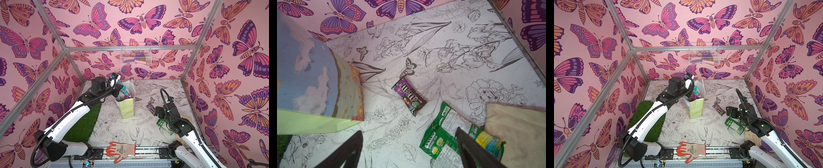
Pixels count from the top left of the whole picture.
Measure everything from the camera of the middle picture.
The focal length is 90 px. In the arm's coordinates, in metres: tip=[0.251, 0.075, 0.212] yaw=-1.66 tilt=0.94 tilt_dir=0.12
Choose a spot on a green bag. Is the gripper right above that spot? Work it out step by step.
Green bag: pixel (449, 133)
Where the gripper would land: (427, 133)
Gap right in the image: about 0.054 m
Gap up in the image: about 0.000 m
Image right, in the arm's axes = (cos(yaw), sin(yaw)) = (cos(-1.66), sin(-1.66)) = (-0.089, -0.996)
Image up, in the arm's axes = (-sin(yaw), cos(yaw)) = (0.996, -0.089)
Move = gap right * image right + gap up * image up = 0.054 * (-0.089, -0.996) + 0.000 * (0.996, -0.089) = (-0.005, -0.054) m
New position = tip + move = (0.251, 0.075) + (-0.005, -0.054) = (0.246, 0.021) m
Distance to move = sqrt((-0.005)^2 + (-0.054)^2) = 0.054 m
Lined up (within 0.02 m)? 0.054 >= 0.02, so no
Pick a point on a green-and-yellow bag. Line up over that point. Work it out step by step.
Green-and-yellow bag: pixel (448, 122)
Where the gripper would land: (427, 133)
Gap right in the image: about 0.056 m
Gap up in the image: about 0.024 m
Image right, in the arm's axes = (cos(yaw), sin(yaw)) = (cos(-1.66), sin(-1.66)) = (-0.089, -0.996)
Image up, in the arm's axes = (-sin(yaw), cos(yaw)) = (0.996, -0.089)
Move = gap right * image right + gap up * image up = 0.056 * (-0.089, -0.996) + 0.024 * (0.996, -0.089) = (0.019, -0.058) m
New position = tip + move = (0.251, 0.075) + (0.019, -0.058) = (0.270, 0.017) m
Distance to move = sqrt(0.019^2 + (-0.058)^2) = 0.061 m
Already lined up (within 0.02 m)? 0.061 >= 0.02, so no
